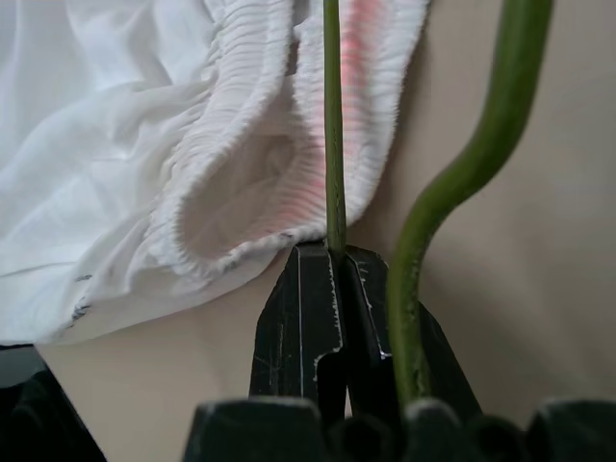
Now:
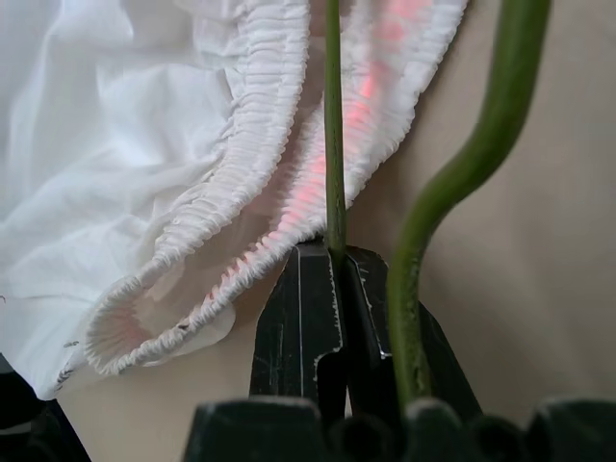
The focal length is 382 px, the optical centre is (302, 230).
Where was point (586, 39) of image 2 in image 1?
out of view
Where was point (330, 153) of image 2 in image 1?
on the gripper
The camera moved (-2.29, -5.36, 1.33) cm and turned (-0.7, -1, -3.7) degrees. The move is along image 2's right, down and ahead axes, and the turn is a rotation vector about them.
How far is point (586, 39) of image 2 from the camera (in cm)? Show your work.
In image 1: out of view, so can't triangulate
Depth: about 8.0 cm
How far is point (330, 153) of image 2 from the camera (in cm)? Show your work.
In image 1: it moves with the camera, so can't triangulate
Depth: about 8.1 cm
